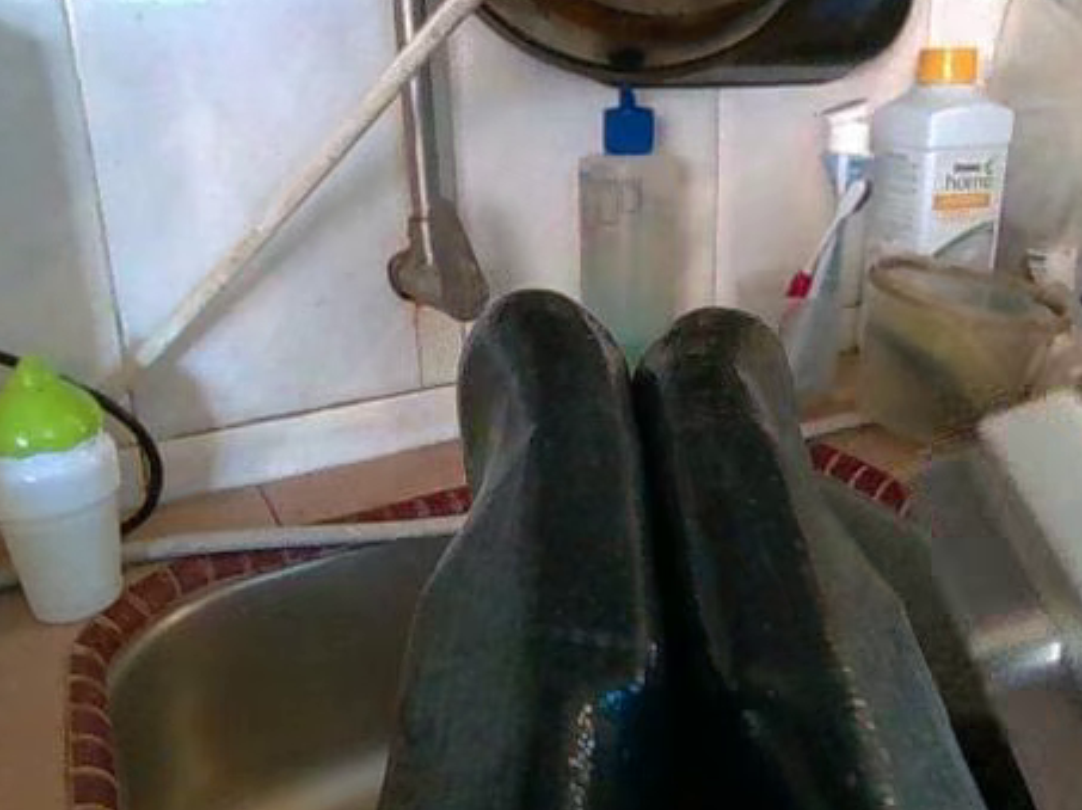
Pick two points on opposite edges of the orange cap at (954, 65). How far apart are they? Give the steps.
Real size ≈ 4.3 cm
Endpoints: (918, 65), (978, 65)
Size in the image = 978 - 918 = 60 px
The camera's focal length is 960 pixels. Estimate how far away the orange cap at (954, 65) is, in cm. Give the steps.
Distance from the camera = focal length · real size / size in the image = 960 · 4.3 / 60 = 68.8 cm
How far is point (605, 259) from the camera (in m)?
0.58
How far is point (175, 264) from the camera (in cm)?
50.4
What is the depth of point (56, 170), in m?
0.47
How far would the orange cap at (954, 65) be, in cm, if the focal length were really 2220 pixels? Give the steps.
Distance from the camera = focal length · real size / size in the image = 2220 · 4.3 / 60 = 159.1 cm
